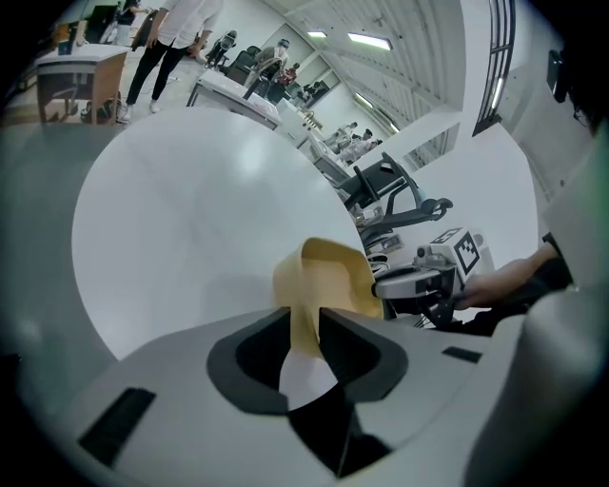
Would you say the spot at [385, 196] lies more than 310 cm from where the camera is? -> no
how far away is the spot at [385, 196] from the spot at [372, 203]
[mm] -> roughly 148 mm
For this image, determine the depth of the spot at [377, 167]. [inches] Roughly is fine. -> roughly 50 in
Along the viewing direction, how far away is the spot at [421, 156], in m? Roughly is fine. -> roughly 3.39 m
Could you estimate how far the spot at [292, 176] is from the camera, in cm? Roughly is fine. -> roughly 29 cm
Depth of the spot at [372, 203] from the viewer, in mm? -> roughly 1308 mm
